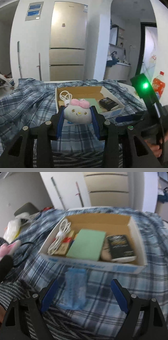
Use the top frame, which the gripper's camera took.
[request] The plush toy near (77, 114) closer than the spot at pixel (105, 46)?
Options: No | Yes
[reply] Yes
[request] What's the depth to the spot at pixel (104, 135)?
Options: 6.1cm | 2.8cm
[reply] 6.1cm
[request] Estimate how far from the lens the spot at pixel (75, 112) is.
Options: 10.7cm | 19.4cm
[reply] 10.7cm
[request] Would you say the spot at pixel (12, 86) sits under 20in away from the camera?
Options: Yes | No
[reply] Yes
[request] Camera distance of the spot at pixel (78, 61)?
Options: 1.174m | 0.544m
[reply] 1.174m
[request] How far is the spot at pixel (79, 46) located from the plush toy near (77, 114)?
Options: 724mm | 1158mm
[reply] 1158mm
